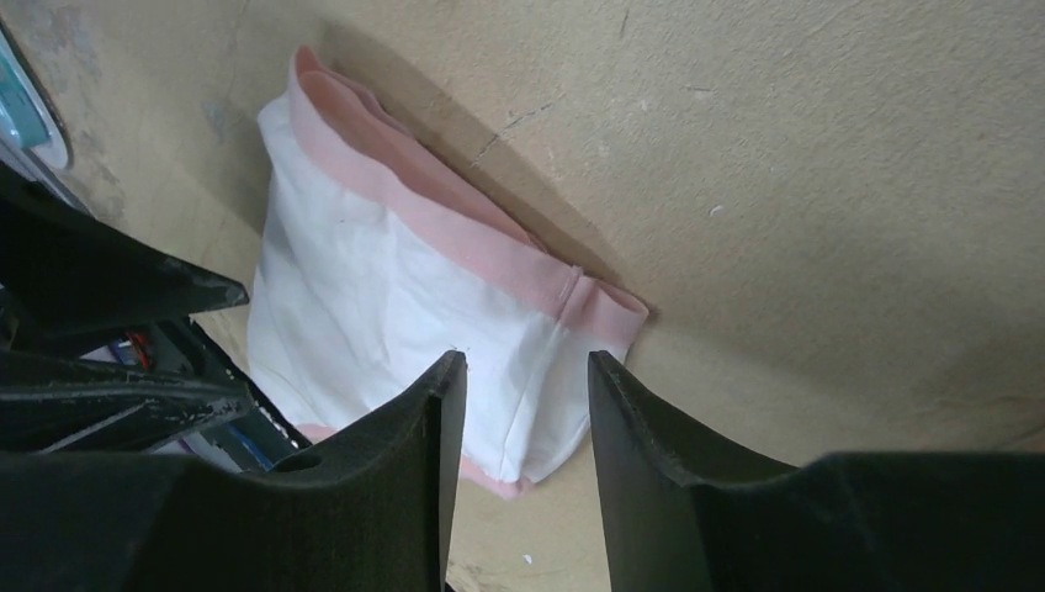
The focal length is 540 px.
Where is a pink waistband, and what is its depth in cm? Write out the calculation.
Position in the image: (360, 147)
Endpoints: (288, 86), (625, 347)
Span in pixels = √((625 − 288)² + (347 − 86)²) = 426 px
Actual span ≈ 13.0 cm
Distance from the camera = focal length × actual span ÷ span in pixels = 540 × 13.0 ÷ 426 = 16.5 cm
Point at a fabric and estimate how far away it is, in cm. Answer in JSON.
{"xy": [404, 276], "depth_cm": 17.1}
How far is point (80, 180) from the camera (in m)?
0.36
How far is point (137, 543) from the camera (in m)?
0.03
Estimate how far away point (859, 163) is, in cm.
11.3
